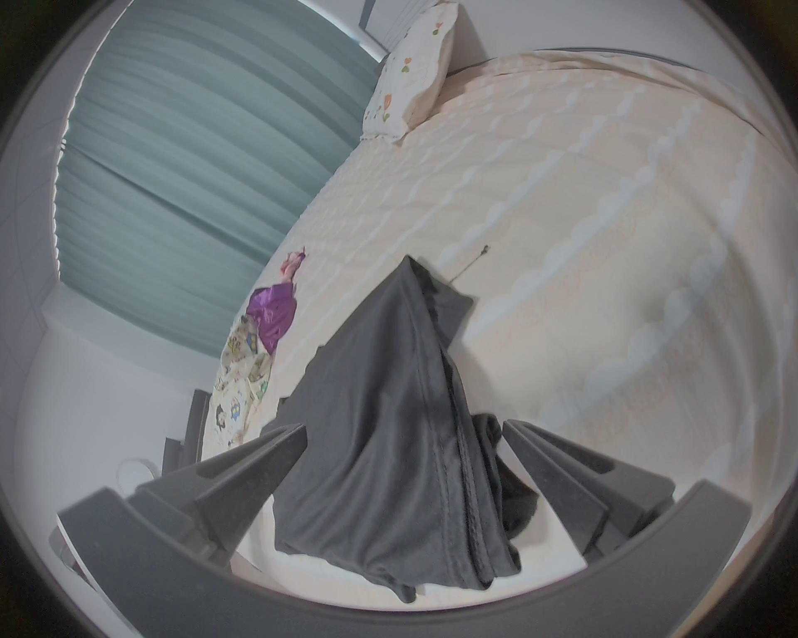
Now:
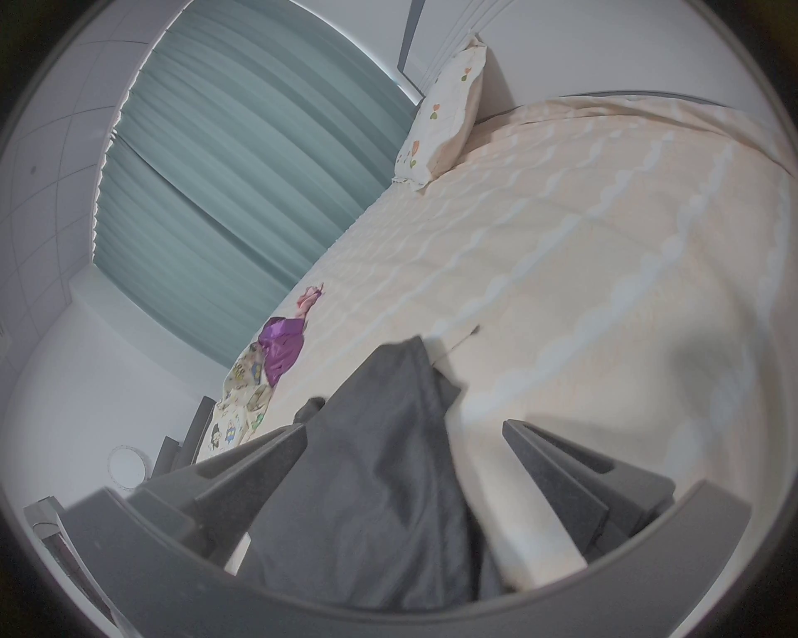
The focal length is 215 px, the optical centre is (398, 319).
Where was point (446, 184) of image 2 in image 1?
[424, 133]
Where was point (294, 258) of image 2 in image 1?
[265, 233]
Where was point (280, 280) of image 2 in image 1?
[253, 257]
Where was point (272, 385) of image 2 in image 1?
[271, 352]
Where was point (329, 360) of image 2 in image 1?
[332, 310]
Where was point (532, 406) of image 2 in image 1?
[548, 298]
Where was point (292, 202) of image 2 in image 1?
[257, 173]
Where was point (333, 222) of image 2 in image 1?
[302, 190]
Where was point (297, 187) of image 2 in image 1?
[260, 157]
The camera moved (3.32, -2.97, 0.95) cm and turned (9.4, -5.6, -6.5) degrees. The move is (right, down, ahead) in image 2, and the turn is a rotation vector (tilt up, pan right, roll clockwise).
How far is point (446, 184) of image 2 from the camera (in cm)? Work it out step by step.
Same point in image 1: (424, 133)
Lens distortion: too large to triangulate
Depth ≈ 39.2 cm
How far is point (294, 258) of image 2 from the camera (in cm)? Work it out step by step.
Same point in image 1: (265, 233)
Lens distortion: too large to triangulate
Depth ≈ 156.4 cm
